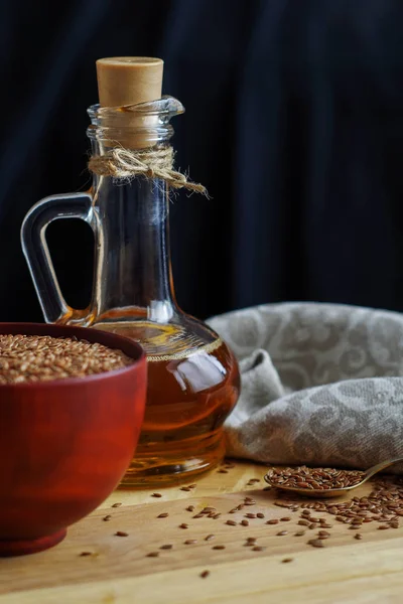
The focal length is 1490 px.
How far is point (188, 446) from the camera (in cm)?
61.8
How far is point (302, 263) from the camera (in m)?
0.804
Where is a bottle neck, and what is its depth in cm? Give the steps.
Location: (133, 251)
Endpoints: (130, 181), (136, 316)
Apparent size = √((136 − 130)² + (316 − 181)²) = 135 px
Real size ≈ 5.6 cm
Depth = focal length × real size / apparent size = 1490 × 5.6 / 135 = 61.8 cm
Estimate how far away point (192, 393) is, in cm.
60.6
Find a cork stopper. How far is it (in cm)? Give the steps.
Location: (129, 80)
Endpoints: (98, 84), (161, 76)
Apparent size = √((161 − 98)² + (84 − 76)²) = 64 px
Real size ≈ 2.6 cm
Depth = focal length × real size / apparent size = 1490 × 2.6 / 64 = 60.5 cm
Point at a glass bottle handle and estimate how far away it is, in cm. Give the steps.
Location: (43, 255)
Endpoints: (50, 322), (55, 195)
Apparent size = √((55 − 50)² + (322 − 195)²) = 127 px
Real size ≈ 5.4 cm
Depth = focal length × real size / apparent size = 1490 × 5.4 / 127 = 63.4 cm
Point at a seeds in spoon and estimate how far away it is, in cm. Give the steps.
Location: (313, 477)
Endpoints: (267, 477), (363, 478)
Apparent size = √((363 − 267)² + (478 − 477)²) = 96 px
Real size ≈ 3.9 cm
Depth = focal length × real size / apparent size = 1490 × 3.9 / 96 = 60.5 cm
